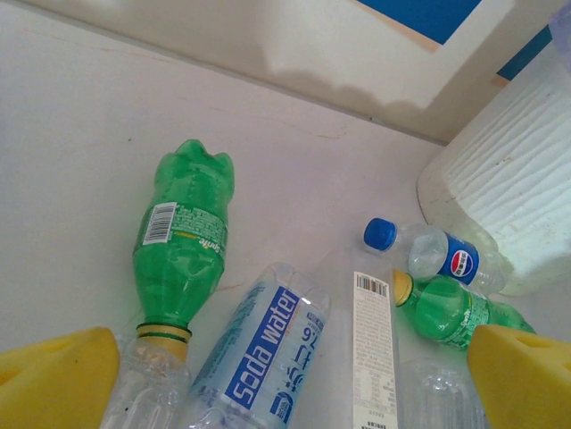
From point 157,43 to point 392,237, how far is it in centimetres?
36.2

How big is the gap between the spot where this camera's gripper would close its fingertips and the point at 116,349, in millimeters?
49

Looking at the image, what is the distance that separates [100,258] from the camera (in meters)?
0.24

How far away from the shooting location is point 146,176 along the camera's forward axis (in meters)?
0.30

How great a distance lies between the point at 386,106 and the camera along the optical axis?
0.58 m

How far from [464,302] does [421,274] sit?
46 millimetres

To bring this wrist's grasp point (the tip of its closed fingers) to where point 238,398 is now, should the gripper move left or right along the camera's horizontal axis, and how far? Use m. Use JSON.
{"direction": "left", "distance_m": 0.026}

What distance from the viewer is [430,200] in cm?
45.6

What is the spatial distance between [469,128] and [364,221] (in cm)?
18.6

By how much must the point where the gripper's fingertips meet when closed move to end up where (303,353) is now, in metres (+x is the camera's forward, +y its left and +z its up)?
(0.121, -0.009, -0.050)

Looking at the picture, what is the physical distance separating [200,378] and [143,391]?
0.119ft

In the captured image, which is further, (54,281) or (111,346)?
(54,281)

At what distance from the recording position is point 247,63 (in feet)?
1.56

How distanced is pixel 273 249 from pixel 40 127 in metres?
0.22

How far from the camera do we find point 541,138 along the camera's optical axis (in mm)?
336

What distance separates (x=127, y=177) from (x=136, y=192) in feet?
0.05

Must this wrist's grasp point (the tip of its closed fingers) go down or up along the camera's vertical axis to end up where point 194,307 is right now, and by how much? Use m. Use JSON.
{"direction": "down", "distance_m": 0.023}

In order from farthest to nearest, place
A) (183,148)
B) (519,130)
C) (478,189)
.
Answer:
(478,189), (519,130), (183,148)

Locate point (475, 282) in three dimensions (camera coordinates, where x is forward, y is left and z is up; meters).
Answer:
(0.355, -0.194, -0.070)

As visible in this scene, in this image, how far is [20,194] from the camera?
0.801ft

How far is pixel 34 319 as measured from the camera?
20.7cm

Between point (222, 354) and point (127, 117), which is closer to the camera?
point (222, 354)

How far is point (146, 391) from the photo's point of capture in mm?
166

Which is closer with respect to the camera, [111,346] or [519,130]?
[111,346]

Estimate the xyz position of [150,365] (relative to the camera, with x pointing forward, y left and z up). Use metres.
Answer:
(0.172, 0.067, -0.074)

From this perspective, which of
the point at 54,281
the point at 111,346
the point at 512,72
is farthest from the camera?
the point at 512,72

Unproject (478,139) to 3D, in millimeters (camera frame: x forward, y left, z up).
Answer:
(403, -223, 86)
